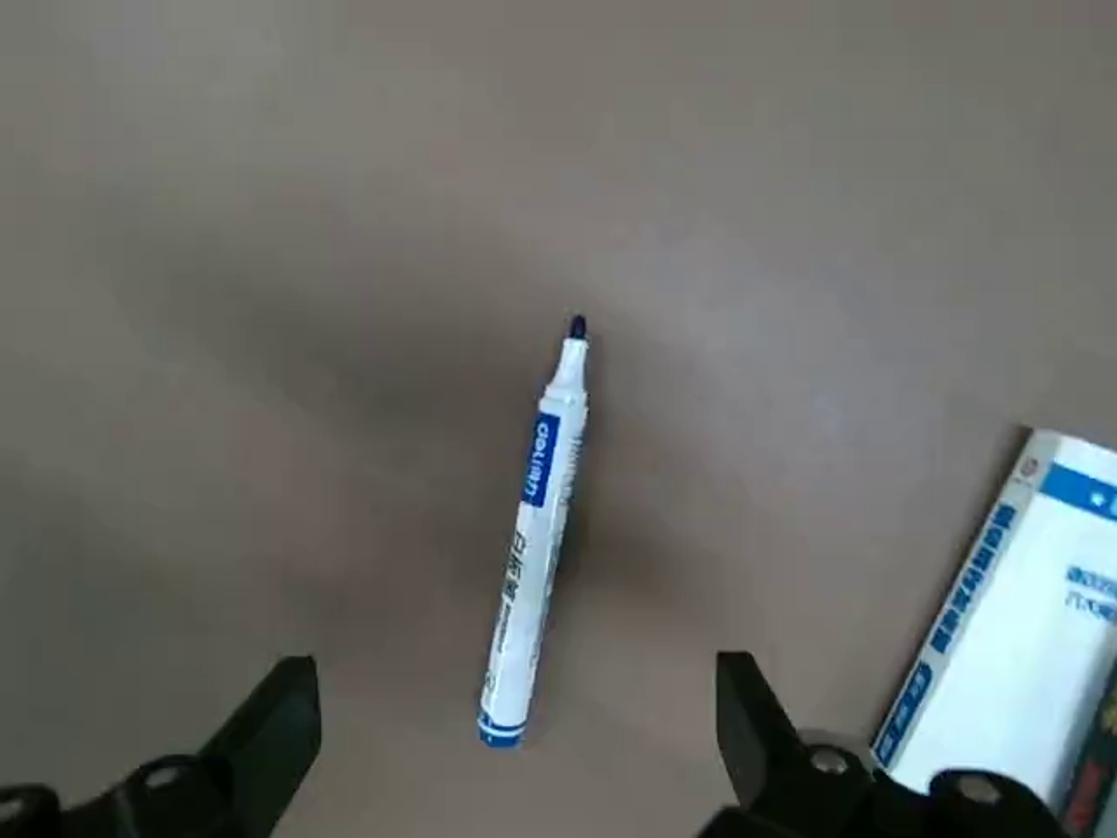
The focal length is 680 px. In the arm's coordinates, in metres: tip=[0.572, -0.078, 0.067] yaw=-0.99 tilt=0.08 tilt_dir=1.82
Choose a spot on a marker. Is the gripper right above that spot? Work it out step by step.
Marker: at (561, 419)
Where the gripper would land: (545, 586)
Offset right in the image ≈ 0.005 m
Offset up in the image ≈ 0.050 m
Image right, in the arm's axes = (cos(yaw), sin(yaw)) = (cos(-0.99), sin(-0.99)) = (0.549, -0.836)
Image up, in the arm's axes = (-sin(yaw), cos(yaw)) = (0.836, 0.549)
Move = offset right × image right + offset up × image up = 0.005 × (0.549, -0.836) + 0.050 × (0.836, 0.549) = (0.045, 0.023) m
New position = tip + move = (0.572, -0.078) + (0.045, 0.023) = (0.617, -0.055) m
Length of the move = √(0.045² + 0.023²) = 0.051 m
Lined up (within 0.02 m)? 0.051 ≥ 0.02, so no
